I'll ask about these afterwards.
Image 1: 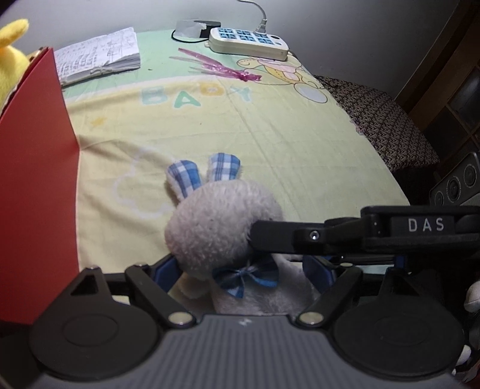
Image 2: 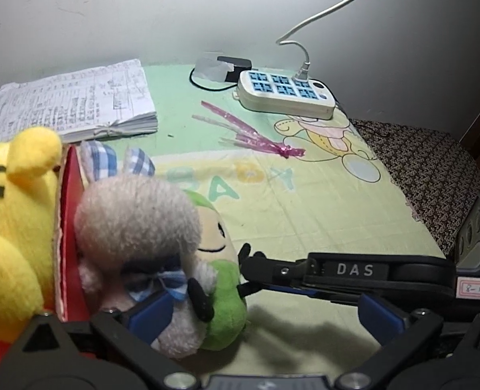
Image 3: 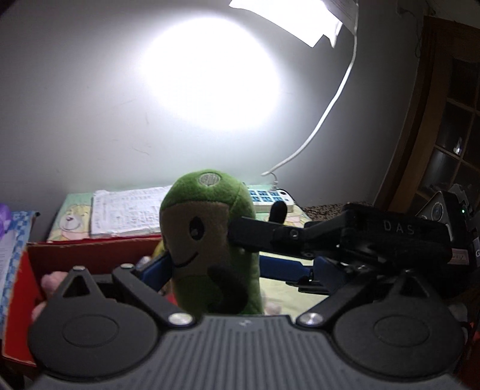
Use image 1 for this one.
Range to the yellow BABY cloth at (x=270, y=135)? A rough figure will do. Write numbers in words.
Eleven inches
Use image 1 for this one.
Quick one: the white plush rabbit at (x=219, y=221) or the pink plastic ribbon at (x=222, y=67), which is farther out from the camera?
The pink plastic ribbon
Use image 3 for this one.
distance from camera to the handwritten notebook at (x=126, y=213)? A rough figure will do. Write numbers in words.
Twenty inches
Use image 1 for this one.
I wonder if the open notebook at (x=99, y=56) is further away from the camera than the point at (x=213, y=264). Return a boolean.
True
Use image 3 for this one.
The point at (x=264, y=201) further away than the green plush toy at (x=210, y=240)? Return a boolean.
True
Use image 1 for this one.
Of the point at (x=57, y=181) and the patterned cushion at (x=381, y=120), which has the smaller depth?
The point at (x=57, y=181)
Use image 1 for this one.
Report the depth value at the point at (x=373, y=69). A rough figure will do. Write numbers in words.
Thirty inches
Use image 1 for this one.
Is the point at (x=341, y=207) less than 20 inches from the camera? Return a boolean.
True
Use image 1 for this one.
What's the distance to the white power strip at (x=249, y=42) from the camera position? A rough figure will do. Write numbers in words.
Fourteen inches
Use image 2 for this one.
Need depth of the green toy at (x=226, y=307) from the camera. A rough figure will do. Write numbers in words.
Eight inches
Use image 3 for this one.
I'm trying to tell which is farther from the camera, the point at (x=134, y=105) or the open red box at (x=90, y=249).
The point at (x=134, y=105)
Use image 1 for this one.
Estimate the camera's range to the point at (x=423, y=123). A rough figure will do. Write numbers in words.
Thirty-seven inches
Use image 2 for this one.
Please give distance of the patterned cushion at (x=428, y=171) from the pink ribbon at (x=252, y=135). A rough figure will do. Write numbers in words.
Twenty-four inches
